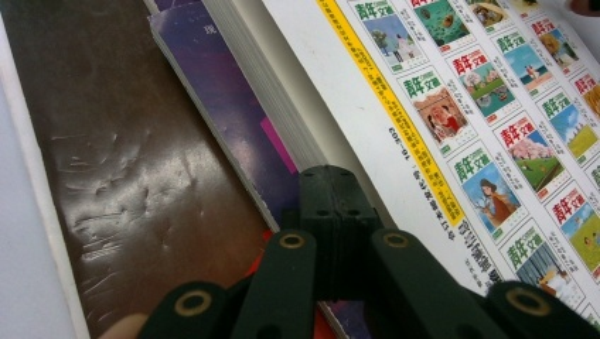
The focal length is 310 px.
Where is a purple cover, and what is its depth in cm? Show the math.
Position in the image: (184, 26)
Edge pixels: (208, 123), (254, 96)
Size in pixels = sqrt((254 - 208)**2 + (123 - 96)**2) = 53 px
Physical size ~ 2.1 cm
Depth = focal length * physical size / size in pixels = 310 * 2.1 / 53 = 12.3 cm
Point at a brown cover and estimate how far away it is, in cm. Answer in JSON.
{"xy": [163, 223], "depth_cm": 11.7}
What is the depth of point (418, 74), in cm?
11.2
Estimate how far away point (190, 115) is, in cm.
13.1
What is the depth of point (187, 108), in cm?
13.1
